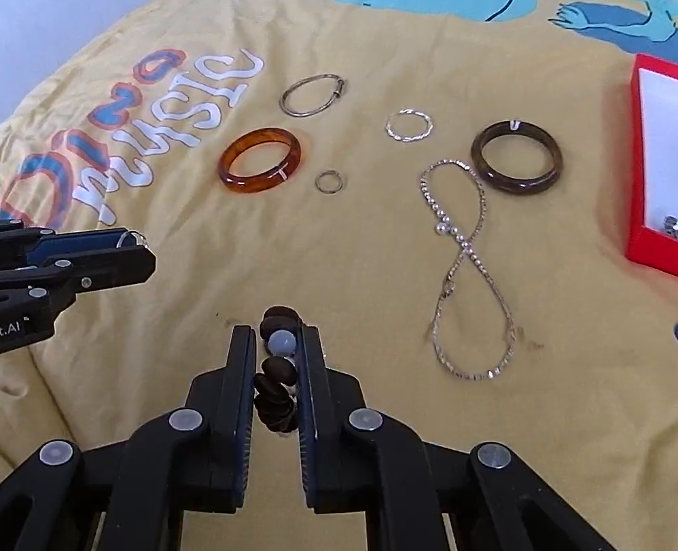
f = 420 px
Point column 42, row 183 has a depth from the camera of 40 cm.
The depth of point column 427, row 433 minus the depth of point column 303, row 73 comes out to -21 cm.
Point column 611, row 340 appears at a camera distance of 21 cm.
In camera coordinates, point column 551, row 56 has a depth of 35 cm.
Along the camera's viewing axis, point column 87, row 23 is 120 cm out.
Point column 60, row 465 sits 6 cm from the camera.
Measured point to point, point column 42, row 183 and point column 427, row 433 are 48 cm apart.
